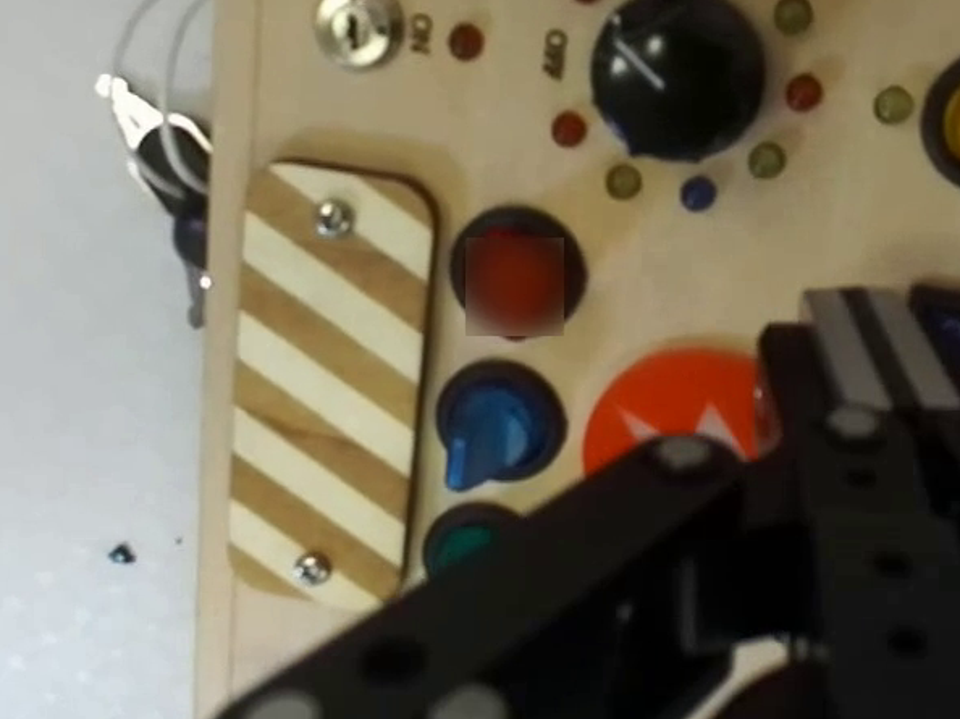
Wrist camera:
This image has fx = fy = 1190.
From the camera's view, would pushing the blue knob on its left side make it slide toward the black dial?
Yes
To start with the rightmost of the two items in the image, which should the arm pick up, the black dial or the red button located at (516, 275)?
The black dial
